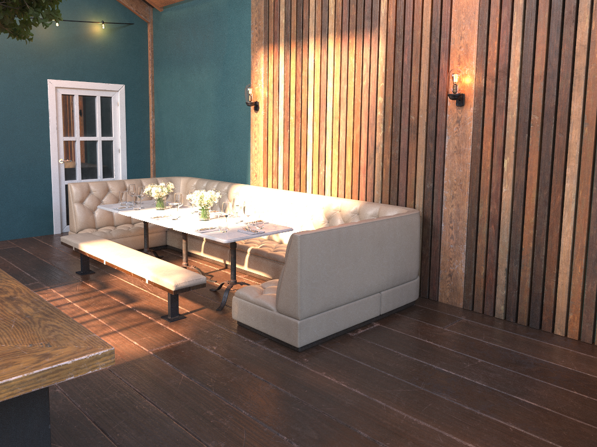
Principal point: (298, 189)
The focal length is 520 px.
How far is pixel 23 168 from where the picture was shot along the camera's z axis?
23.3 feet

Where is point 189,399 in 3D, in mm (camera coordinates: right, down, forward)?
(-637, 1230, 3005)

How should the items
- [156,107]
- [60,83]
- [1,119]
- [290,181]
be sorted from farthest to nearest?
[156,107], [60,83], [1,119], [290,181]

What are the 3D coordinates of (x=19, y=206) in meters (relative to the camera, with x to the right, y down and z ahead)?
(-3.85, 0.24, 7.12)

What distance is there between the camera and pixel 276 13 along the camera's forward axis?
6035 millimetres

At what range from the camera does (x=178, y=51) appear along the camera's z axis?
7.69 metres

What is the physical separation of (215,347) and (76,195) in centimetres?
356

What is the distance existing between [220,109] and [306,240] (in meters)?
3.93

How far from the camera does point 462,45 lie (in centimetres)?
444

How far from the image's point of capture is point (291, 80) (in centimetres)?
594

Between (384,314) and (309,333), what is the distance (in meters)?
0.94

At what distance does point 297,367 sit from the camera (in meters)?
3.43

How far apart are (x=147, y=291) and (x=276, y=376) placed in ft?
7.00

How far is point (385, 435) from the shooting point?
2.68 metres

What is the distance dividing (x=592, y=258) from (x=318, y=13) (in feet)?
11.7

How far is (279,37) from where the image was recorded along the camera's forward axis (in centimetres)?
605

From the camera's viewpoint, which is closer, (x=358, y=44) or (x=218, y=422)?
(x=218, y=422)

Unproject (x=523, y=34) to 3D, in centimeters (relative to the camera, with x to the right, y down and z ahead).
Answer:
(179, -123, 409)

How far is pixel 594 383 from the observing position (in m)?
3.27

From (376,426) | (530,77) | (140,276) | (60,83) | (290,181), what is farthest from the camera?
(60,83)

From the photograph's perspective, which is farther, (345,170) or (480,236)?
(345,170)

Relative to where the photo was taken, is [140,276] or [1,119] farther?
[1,119]

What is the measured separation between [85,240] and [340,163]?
2770mm
